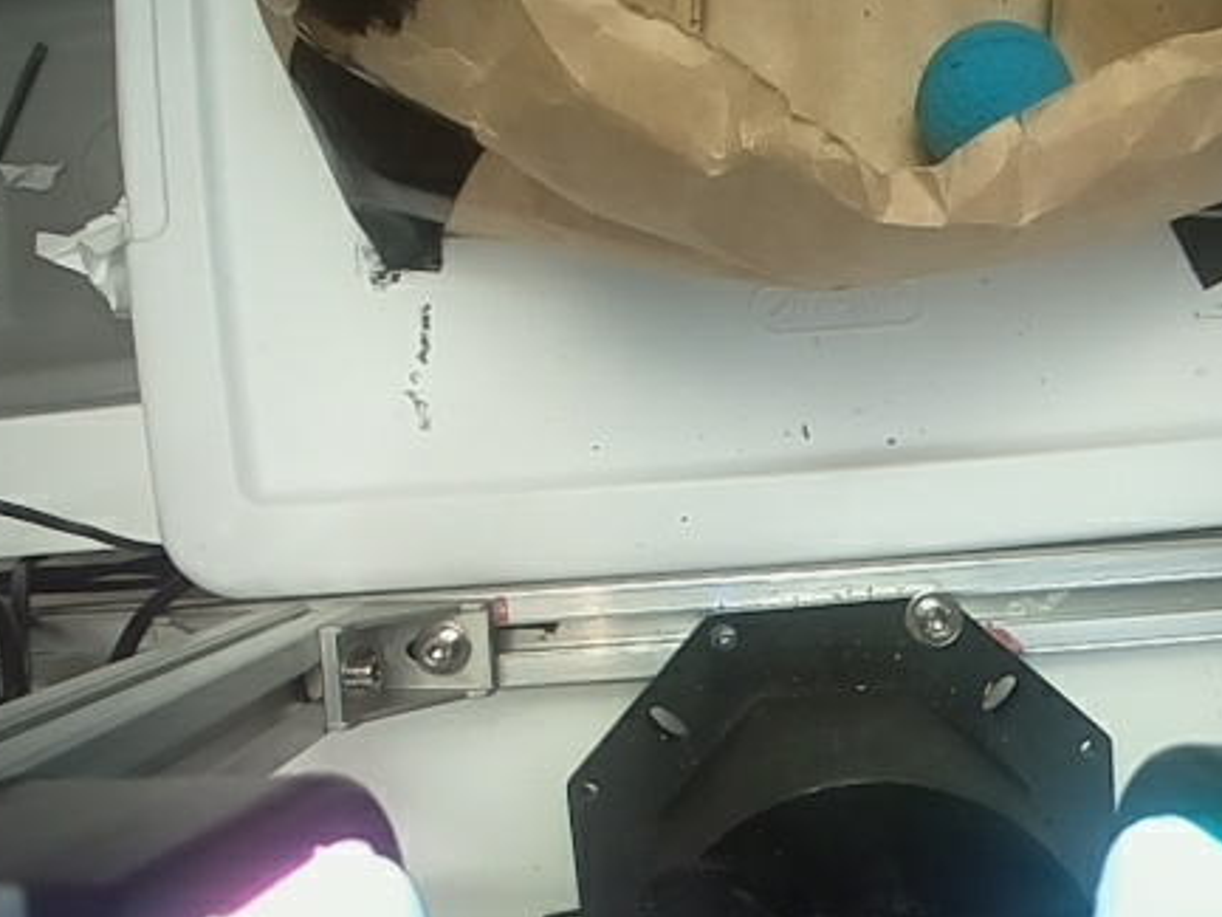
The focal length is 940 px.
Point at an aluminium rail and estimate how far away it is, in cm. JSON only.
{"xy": [1054, 591], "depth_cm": 26.8}
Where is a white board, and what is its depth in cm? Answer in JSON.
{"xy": [856, 407], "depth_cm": 27.1}
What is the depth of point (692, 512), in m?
0.28
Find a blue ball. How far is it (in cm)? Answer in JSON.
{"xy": [991, 80], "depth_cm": 23.4}
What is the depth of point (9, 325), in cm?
30.0
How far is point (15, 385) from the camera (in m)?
0.30
